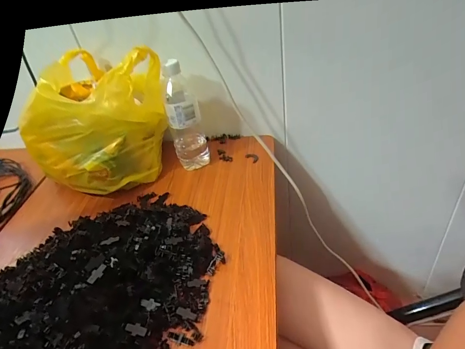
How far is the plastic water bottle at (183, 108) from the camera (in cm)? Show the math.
Endpoints: (169, 58), (196, 169)
Real span ≈ 21.6 cm
Apparent span = sqrt((196 - 169)^2 + (169 - 58)^2) = 114 px
Focal length ≈ 310 px
Depth = focal length * real span / apparent span = 310 * 21.6 / 114 = 58.7 cm
